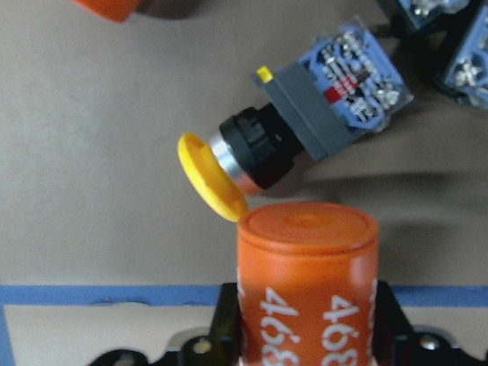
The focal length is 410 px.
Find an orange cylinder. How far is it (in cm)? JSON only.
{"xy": [308, 254], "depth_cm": 11.7}
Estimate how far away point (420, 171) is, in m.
0.16
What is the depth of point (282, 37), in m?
0.16
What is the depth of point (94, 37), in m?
0.17
